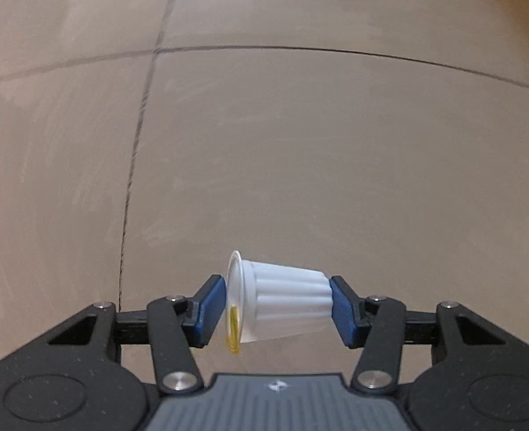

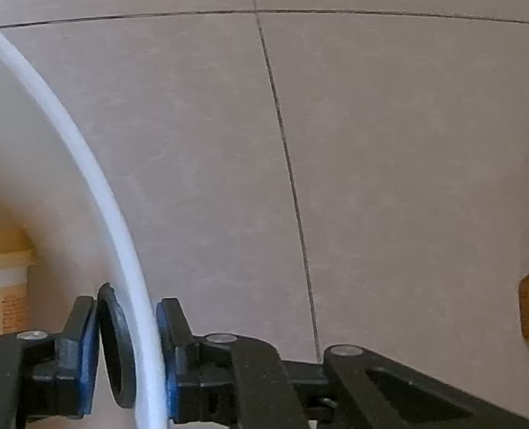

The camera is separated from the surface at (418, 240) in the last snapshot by four hundred nine millimetres.
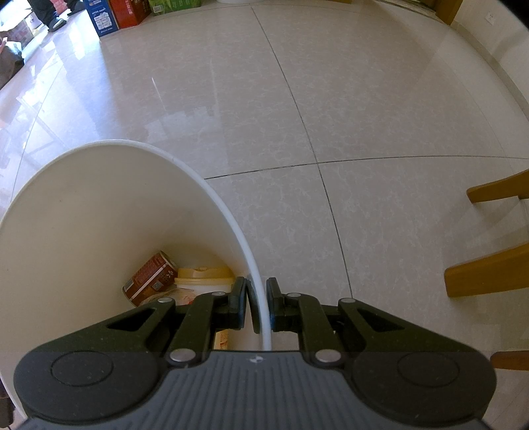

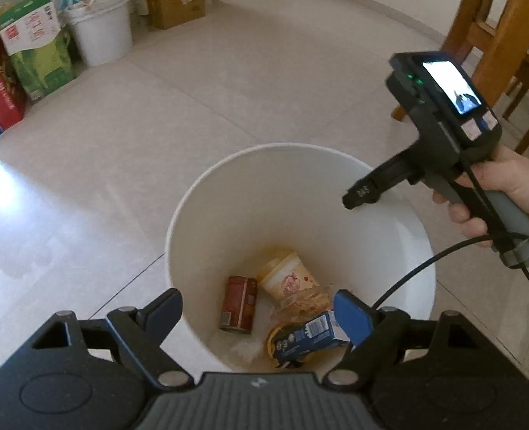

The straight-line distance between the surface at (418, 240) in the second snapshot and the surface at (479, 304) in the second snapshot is seventy-eight millimetres.
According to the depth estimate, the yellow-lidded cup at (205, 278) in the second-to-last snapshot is two hundred seventy-three millimetres from the camera.
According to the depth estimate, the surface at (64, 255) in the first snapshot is two hundred eighty-eight millimetres from the camera.
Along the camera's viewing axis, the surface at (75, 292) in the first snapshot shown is two hundred eighty-two millimetres out.
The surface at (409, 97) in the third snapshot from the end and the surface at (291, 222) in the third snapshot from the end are one hundred forty-four millimetres apart.
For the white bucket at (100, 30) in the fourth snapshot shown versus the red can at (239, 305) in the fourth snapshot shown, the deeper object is the white bucket.
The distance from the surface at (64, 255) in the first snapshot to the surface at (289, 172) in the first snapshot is two hundred forty millimetres.
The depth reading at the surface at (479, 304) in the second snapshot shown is four hundred twenty-one millimetres.
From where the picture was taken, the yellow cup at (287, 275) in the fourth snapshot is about four hundred seven millimetres away.
